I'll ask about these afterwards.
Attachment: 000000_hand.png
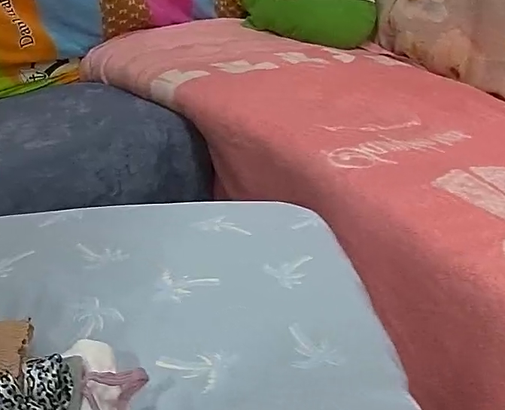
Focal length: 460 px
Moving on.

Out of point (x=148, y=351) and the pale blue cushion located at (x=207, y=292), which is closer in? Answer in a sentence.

That would be point (x=148, y=351).

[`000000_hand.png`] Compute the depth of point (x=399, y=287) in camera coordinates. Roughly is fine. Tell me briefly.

About 443 mm.

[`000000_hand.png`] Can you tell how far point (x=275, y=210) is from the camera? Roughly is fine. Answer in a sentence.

It's about 495 mm away.

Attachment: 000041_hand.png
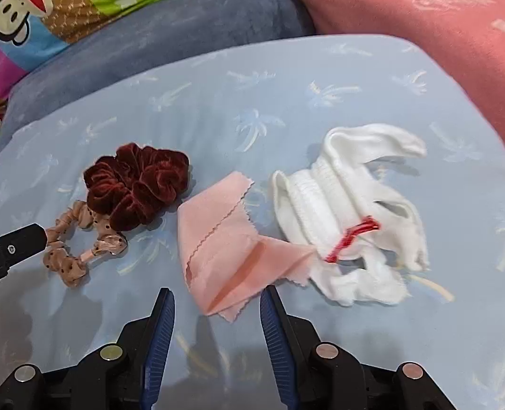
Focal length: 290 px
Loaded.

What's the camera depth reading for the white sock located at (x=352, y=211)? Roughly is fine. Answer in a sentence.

It's about 165 mm away.

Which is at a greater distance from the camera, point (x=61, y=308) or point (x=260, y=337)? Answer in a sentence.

Point (x=61, y=308) is more distant.

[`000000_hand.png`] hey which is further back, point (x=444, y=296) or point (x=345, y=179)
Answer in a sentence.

The more distant is point (x=345, y=179).

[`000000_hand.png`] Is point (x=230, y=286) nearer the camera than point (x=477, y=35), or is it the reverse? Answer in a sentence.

Point (x=230, y=286) is closest.

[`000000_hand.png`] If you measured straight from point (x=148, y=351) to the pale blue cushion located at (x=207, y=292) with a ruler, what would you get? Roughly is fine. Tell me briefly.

Approximately 78 mm.

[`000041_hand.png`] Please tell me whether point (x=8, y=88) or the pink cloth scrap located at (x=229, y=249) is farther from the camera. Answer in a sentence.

I'd go with point (x=8, y=88).

